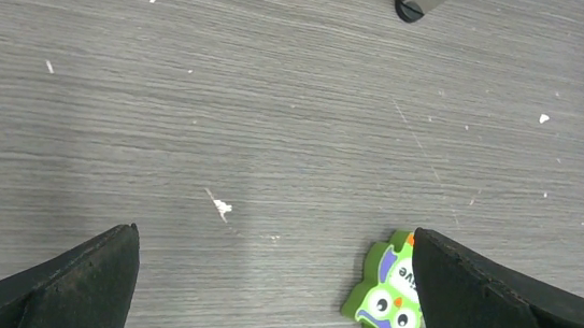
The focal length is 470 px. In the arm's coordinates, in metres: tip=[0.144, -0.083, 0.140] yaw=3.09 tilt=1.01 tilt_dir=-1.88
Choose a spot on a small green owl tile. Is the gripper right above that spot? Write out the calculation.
Small green owl tile: pixel (381, 305)
Going straight down, the gripper lands at: (190, 234)
Offset right in the picture ≈ 0.118 m
Offset up in the picture ≈ -0.046 m
Picture right, in the arm's axes = (cos(yaw), sin(yaw)) = (cos(3.09), sin(3.09)) = (-0.999, 0.052)
Picture up, in the arm's axes = (-sin(yaw), cos(yaw)) = (-0.052, -0.999)
Move = offset right * picture right + offset up * picture up = 0.118 * (-0.999, 0.052) + (-0.046) * (-0.052, -0.999) = (-0.115, 0.052) m
New position = tip + move = (0.144, -0.083) + (-0.115, 0.052) = (0.029, -0.031) m
Distance to move = sqrt((-0.115)^2 + 0.052^2) = 0.126 m
Lined up (within 0.02 m)? 0.126 >= 0.02, so no
